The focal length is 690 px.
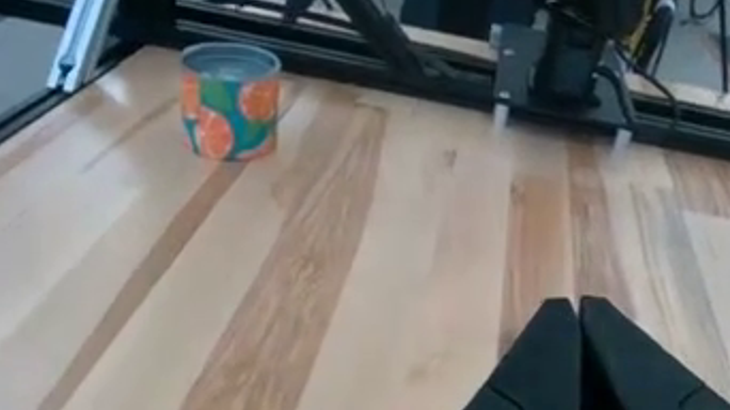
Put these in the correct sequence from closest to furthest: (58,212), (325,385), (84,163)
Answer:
1. (325,385)
2. (58,212)
3. (84,163)

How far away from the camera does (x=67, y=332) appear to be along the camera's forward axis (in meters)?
0.34

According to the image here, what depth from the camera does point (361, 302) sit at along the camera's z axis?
37.5 cm

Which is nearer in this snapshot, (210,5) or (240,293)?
(240,293)

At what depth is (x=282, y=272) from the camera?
1.285ft

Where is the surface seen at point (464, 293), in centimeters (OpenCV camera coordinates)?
(5.7, 5.0, 38.6)

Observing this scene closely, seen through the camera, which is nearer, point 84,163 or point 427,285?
point 427,285

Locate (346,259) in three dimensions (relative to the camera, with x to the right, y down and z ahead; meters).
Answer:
(-0.008, 0.031, 0.405)

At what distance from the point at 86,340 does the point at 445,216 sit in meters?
0.21

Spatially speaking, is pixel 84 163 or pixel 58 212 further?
pixel 84 163

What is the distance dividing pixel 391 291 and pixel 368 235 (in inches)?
2.11

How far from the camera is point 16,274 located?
37.6 centimetres

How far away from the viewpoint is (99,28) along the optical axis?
1.863ft

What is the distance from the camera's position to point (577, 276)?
1.336 ft

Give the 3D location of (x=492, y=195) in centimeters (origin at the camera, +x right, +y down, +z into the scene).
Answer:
(9.0, -0.7, 47.9)

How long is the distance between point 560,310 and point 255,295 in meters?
0.29

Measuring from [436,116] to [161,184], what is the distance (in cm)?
22.7

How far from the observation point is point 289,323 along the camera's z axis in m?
0.36

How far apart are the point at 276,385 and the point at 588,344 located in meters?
0.26

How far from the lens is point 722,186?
52.3 centimetres

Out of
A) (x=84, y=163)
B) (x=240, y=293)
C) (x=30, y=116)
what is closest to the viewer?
(x=240, y=293)

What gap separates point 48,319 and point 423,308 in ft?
0.58

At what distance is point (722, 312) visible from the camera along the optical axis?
387 mm
